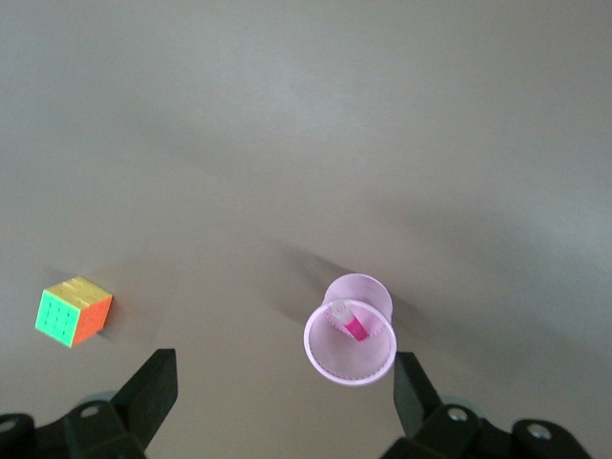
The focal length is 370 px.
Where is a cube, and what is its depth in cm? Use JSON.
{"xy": [73, 311], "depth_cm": 46.9}
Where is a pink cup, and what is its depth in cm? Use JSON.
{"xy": [347, 360], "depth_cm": 40.3}
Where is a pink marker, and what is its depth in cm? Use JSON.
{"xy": [340, 311], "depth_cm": 34.0}
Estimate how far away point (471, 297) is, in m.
0.418
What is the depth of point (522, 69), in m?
0.364
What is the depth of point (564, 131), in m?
0.367
